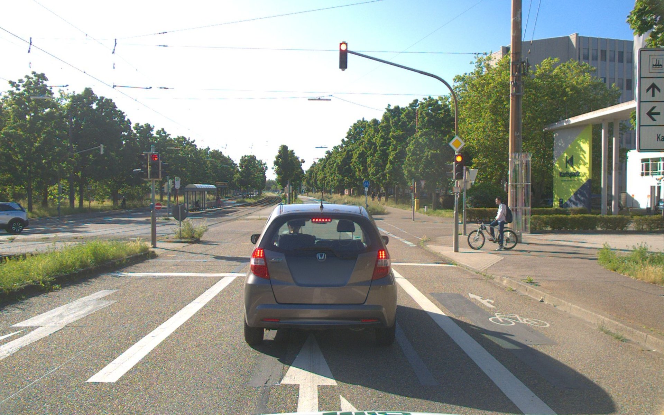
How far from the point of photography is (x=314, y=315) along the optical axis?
567cm

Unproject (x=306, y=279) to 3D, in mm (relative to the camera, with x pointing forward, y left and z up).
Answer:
(5699, 314, -734)

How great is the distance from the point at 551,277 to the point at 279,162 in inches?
1844

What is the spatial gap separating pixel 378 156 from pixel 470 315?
223 ft

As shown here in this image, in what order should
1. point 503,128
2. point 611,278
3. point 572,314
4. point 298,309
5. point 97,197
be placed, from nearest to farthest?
point 298,309 → point 572,314 → point 611,278 → point 503,128 → point 97,197

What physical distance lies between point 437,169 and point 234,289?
149 ft

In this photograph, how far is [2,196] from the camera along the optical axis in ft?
172

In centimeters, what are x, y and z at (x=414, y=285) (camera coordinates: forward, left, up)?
(1088, -149, -152)

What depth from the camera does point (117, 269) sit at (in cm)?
1283

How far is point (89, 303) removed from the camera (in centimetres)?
852

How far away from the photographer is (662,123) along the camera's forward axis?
10.2 meters

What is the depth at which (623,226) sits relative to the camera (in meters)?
32.5

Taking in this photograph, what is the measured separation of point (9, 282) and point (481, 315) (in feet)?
24.2

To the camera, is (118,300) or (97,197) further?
(97,197)

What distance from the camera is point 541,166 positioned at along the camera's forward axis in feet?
181

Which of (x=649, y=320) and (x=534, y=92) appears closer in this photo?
(x=649, y=320)

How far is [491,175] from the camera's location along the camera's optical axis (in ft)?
190

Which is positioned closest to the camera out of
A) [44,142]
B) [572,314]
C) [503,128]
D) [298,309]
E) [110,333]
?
[298,309]

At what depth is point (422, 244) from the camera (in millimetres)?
22007

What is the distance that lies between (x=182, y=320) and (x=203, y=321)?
0.28m

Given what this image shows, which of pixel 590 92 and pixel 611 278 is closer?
pixel 611 278

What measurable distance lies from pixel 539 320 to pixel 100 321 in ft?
19.5

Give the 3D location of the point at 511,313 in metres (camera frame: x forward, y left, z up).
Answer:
(8.31, -2.59, -1.55)
